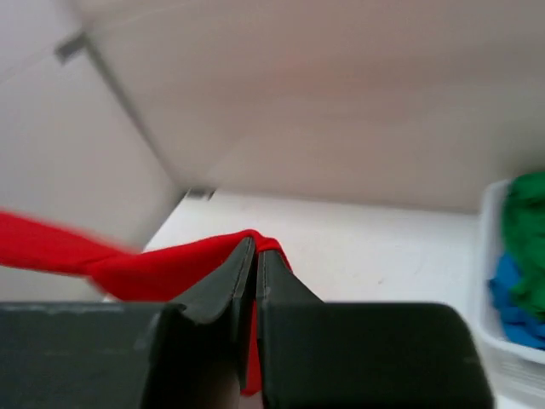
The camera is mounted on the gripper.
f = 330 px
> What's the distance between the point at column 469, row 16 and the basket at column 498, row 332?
0.506 m.
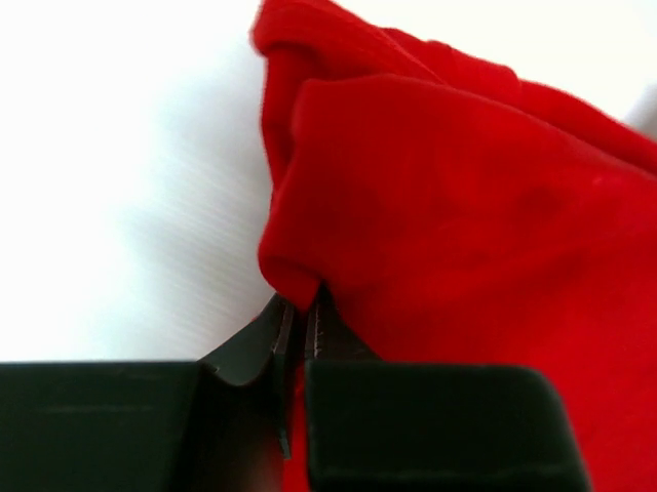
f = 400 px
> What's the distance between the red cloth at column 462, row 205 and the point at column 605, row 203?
0.056 m.
